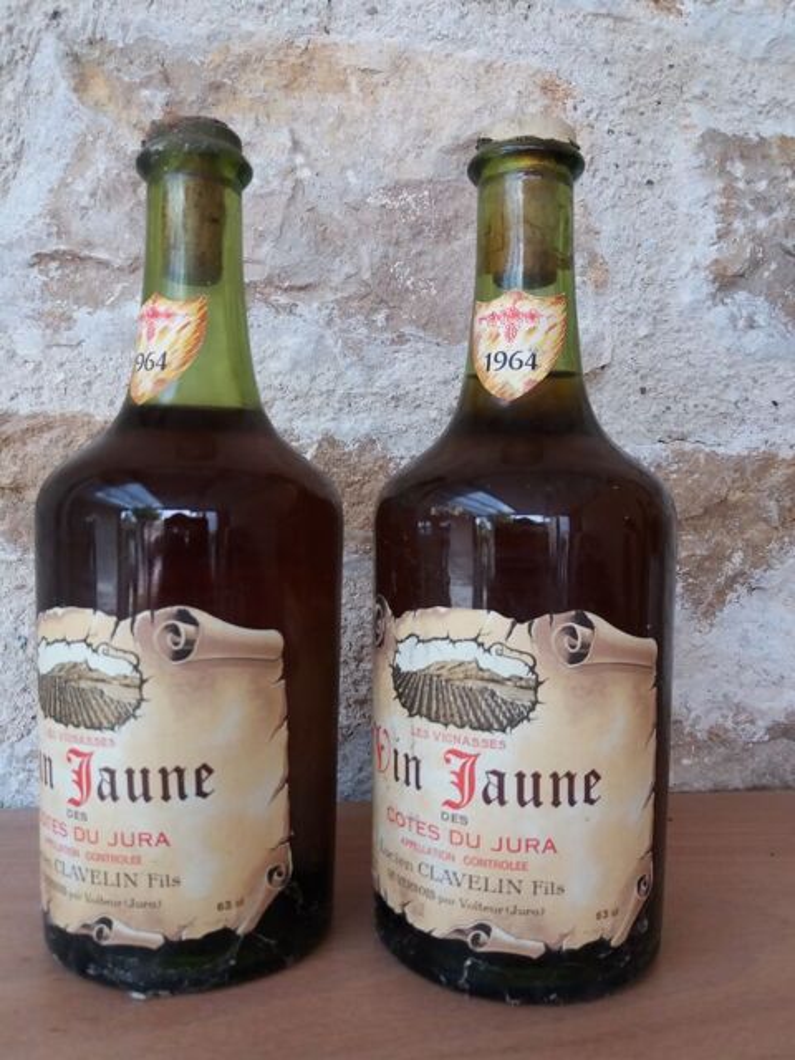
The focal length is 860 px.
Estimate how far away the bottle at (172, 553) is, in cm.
26.5
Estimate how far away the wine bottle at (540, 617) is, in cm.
26.3
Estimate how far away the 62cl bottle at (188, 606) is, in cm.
26.5
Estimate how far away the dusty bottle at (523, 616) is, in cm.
26.3
